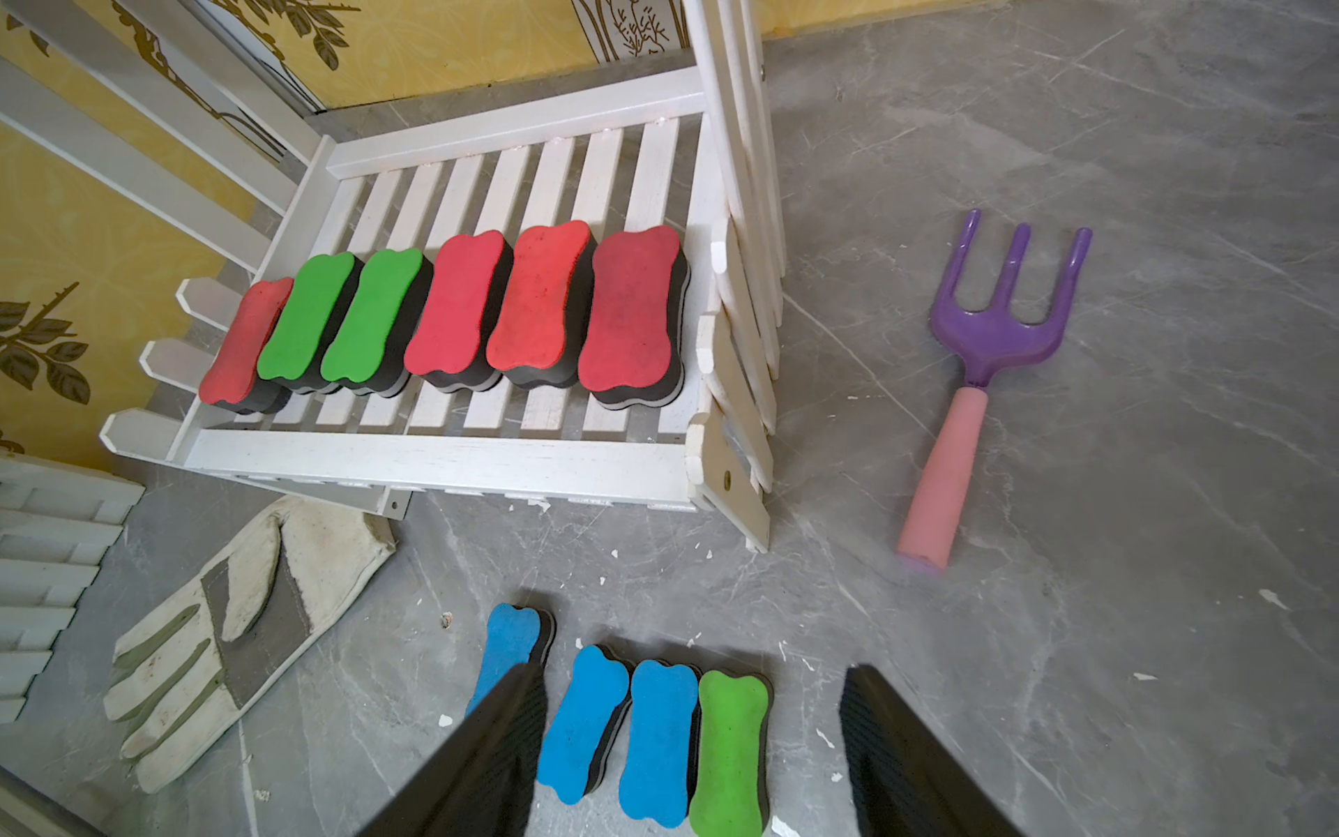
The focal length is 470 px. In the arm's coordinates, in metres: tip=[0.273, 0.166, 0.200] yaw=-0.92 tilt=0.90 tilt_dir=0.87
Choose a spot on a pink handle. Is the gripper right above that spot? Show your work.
Pink handle: at (946, 478)
Going straight down, the gripper lands at: (779, 658)
Gap right in the image ≈ 0.099 m
Gap up in the image ≈ 0.085 m
Image right, in the arm's axes = (cos(yaw), sin(yaw)) = (cos(-0.92), sin(-0.92)) = (0.606, -0.796)
Image up, in the arm's axes = (-sin(yaw), cos(yaw)) = (0.796, 0.606)
Move = gap right × image right + gap up × image up = 0.099 × (0.606, -0.796) + 0.085 × (0.796, 0.606) = (0.128, -0.027) m
Target = tip + move = (0.273, 0.166) + (0.128, -0.027) = (0.401, 0.139) m
Length of the move = √(0.128² + (-0.027)²) = 0.131 m
Lined up (within 0.02 m)? 0.131 ≥ 0.02, so no
